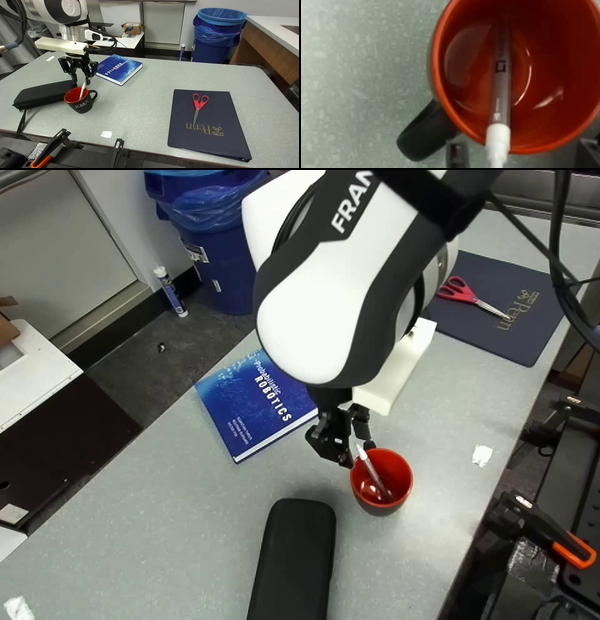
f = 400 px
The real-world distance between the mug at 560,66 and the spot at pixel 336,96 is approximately 14.1 centimetres.
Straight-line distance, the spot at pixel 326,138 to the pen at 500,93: 12.4 centimetres.
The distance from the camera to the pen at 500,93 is 20.0 centimetres.
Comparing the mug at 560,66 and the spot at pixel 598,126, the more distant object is the spot at pixel 598,126.
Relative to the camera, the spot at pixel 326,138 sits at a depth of 25.9 centimetres.
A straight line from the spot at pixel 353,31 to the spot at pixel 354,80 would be 3.1 centimetres long.
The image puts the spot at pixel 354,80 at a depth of 26.3 centimetres.
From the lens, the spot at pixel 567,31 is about 22.0 centimetres away.
